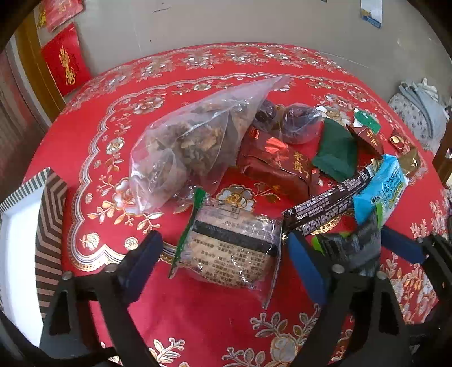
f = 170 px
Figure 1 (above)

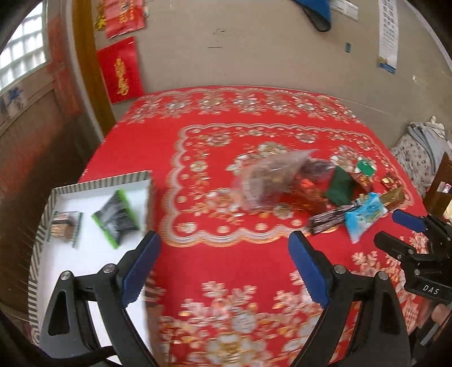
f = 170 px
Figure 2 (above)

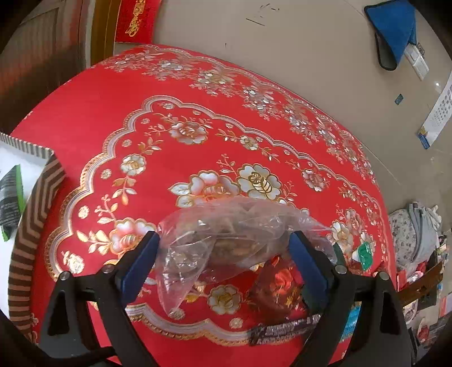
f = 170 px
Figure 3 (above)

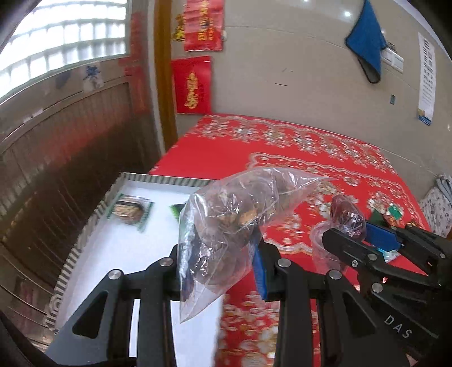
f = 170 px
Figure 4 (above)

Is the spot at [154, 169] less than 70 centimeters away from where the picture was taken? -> yep
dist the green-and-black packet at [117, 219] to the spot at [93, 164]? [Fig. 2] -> around 20.8 centimeters
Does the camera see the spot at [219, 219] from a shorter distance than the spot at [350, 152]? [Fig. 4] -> yep
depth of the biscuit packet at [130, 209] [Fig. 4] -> around 25.2 centimeters
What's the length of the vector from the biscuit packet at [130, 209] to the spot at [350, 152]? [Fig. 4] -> around 67.1 centimeters
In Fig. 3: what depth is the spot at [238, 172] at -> around 20.0 centimeters
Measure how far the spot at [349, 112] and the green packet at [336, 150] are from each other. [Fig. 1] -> around 13.3 centimeters
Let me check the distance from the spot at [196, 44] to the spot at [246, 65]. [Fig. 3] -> around 16.4 centimeters
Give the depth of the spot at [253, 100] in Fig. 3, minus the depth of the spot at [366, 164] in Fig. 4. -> -12.8 centimeters
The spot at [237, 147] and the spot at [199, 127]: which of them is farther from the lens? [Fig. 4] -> the spot at [199, 127]
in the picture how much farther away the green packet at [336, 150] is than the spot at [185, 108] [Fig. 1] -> around 4.6 centimeters
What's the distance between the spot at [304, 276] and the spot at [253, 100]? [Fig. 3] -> around 31.7 centimeters
